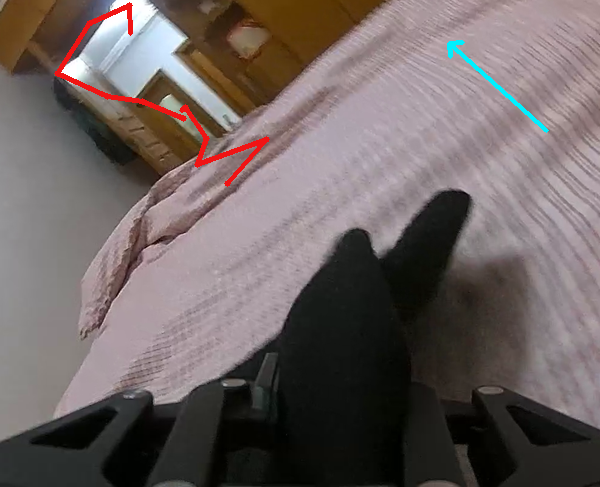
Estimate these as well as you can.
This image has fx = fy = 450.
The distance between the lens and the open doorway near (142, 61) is 3.49 m.
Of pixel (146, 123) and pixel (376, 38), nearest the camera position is pixel (376, 38).
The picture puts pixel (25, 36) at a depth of 2.57 m.
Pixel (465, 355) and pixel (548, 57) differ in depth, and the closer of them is pixel (465, 355).
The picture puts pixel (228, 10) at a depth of 2.81 m.
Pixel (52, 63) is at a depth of 2.63 m.
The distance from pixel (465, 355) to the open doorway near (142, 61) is 3.95 m.
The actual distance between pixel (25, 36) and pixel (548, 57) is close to 3.44 m.
